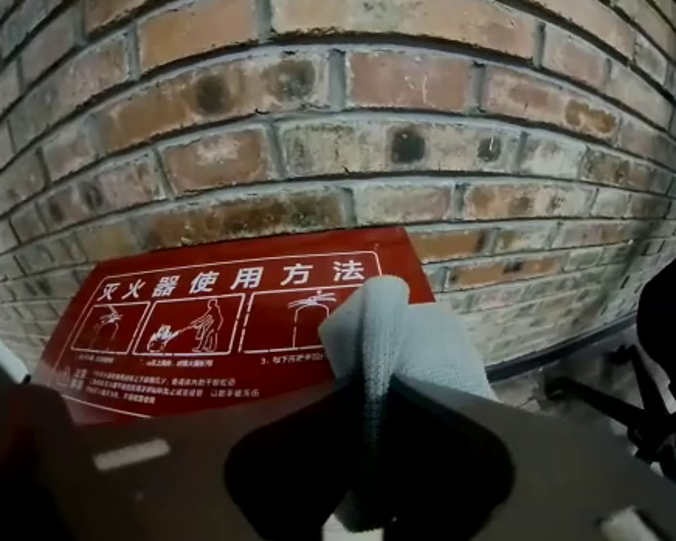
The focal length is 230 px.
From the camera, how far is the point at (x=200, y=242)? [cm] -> about 25.1 centimeters
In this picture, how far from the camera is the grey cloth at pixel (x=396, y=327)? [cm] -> about 9.9 centimeters
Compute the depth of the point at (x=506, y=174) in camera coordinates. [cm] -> about 20.5 centimeters
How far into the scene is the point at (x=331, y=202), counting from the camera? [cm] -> about 23.0 centimeters
